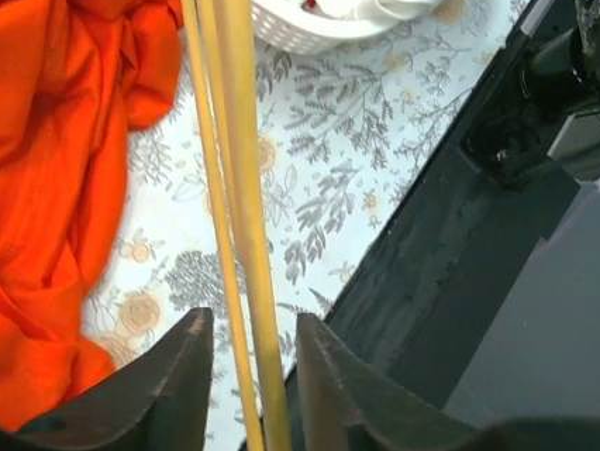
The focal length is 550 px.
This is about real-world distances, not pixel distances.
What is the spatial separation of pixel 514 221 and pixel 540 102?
10.4 centimetres

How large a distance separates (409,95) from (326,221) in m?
0.133

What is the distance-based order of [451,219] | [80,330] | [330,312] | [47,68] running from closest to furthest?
[47,68]
[80,330]
[330,312]
[451,219]

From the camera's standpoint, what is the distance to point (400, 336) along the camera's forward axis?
440 millimetres

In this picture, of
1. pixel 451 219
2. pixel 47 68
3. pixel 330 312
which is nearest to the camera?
pixel 47 68

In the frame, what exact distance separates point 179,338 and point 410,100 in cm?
39.7

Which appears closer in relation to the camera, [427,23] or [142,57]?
[142,57]

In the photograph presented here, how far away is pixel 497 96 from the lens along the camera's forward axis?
1.625ft

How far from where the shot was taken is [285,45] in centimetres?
42.0

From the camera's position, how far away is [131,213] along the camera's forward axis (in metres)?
0.387

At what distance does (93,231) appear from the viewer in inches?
14.05

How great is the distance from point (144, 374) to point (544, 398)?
0.465 m

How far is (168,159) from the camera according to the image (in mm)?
401

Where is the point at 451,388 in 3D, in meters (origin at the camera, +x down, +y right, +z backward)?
(0.132, 0.122, -0.448)

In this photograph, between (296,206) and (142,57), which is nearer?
(142,57)

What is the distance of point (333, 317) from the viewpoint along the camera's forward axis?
0.426 m

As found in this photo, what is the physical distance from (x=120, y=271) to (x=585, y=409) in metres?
0.410

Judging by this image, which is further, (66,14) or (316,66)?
(316,66)

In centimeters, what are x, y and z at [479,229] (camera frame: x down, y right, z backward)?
(0.4, 15.0, -47.7)

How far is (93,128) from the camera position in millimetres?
351

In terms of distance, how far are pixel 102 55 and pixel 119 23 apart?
0.076 ft

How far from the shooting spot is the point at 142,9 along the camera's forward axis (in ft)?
1.183

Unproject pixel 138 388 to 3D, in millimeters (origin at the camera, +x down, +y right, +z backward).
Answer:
(27, -26, -87)
